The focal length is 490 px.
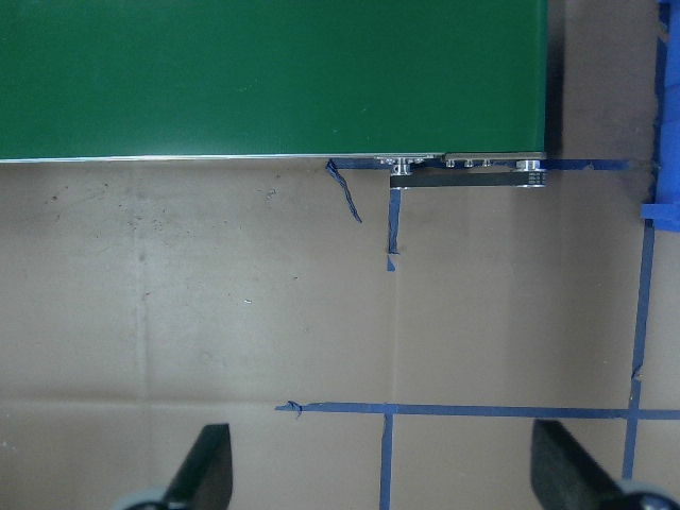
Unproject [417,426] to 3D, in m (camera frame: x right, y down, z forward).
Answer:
(0.074, 0.171, 0.492)

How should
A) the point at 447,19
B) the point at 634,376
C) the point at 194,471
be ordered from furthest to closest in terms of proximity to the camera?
the point at 634,376, the point at 447,19, the point at 194,471

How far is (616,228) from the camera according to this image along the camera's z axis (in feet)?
1.519

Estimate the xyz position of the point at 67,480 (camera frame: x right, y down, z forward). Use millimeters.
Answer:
(-288, 237, 515)

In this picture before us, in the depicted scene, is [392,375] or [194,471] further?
[392,375]

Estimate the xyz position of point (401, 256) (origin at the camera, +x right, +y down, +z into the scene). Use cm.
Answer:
(5.6, 0.1, 47.5)

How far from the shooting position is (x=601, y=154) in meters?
0.456

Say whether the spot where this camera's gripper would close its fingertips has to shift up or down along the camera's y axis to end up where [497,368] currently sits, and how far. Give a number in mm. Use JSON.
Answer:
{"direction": "down", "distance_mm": 53}

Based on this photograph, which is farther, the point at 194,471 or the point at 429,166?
the point at 429,166

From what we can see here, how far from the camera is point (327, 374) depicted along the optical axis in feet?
1.609

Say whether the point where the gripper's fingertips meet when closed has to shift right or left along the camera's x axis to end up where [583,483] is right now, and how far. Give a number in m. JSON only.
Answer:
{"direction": "right", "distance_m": 0.044}

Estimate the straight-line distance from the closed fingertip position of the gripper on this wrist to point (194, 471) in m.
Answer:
0.064

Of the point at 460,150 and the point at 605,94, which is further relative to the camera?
the point at 605,94

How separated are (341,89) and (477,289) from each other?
0.740 ft

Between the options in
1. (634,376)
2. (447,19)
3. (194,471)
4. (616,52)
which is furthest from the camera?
(634,376)

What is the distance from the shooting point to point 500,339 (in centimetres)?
47.9

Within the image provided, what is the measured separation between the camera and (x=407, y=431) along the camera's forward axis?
0.493 meters

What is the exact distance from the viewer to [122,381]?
50.0cm

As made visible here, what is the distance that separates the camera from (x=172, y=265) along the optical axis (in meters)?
0.484

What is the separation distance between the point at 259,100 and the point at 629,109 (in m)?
0.333

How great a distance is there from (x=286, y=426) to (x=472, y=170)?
0.307m

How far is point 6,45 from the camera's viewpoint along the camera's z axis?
15.81 inches

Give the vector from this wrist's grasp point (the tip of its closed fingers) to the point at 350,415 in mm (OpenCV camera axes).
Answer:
(-4, 103, 334)

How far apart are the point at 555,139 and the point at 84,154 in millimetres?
412

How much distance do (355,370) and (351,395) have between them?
0.027 meters

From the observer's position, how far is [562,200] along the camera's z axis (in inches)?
18.20

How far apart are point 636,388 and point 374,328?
0.860 feet
